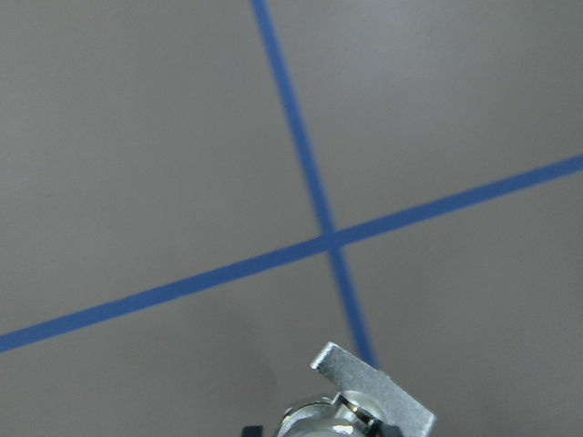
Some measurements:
<question>Could you estimate how far the spot at <6, 245> is from the camera? No need to be exact.</question>
<answer>Around 0.27 metres</answer>
<question>From the camera, how far is the spot at <158, 377>? No need to be exact.</question>
<answer>Around 0.25 metres</answer>
<question>Distance of the spot at <579, 383> from the lens? No need to be exact.</question>
<answer>Around 0.25 metres</answer>
<question>Please tell me the depth of the spot at <63, 422> as seen from the camera. No need to be exact.</question>
<answer>Around 0.25 metres</answer>
<question>Based on this photo, what's the distance between the spot at <13, 223> and the spot at <158, 377>? No need to be exact.</question>
<answer>Around 0.14 metres</answer>
<question>Checking: how far is the spot at <13, 223> from my camera right now? No need to be exact.</question>
<answer>Around 0.27 metres</answer>
<question>If I'm looking through this camera, how far away is the spot at <547, 340>? No need to be exact.</question>
<answer>Around 0.26 metres</answer>
